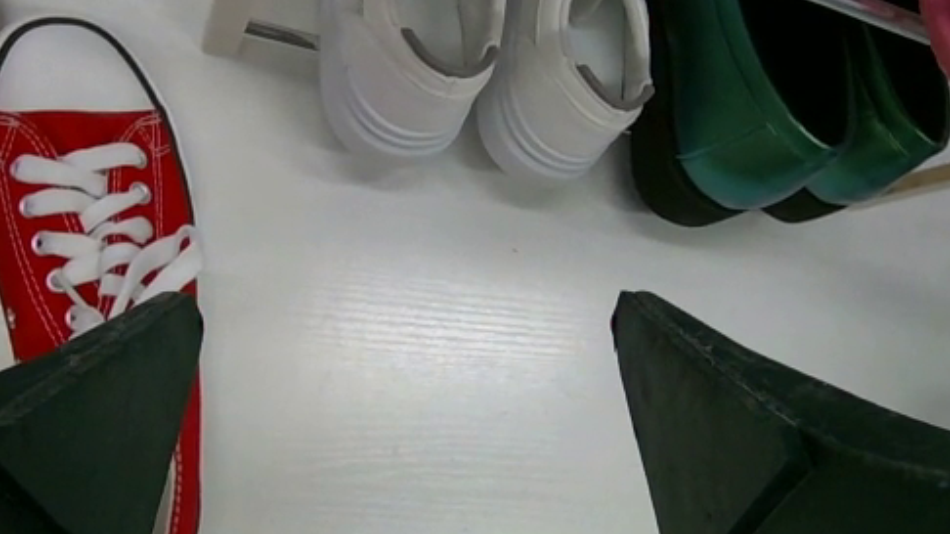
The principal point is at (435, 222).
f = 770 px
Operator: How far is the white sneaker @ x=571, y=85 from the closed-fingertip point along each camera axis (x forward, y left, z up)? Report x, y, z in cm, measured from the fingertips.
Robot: (19.9, -6.8, 7.9)
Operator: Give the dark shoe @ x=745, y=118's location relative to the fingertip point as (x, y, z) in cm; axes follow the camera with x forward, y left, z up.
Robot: (22.8, -15.9, 6.8)
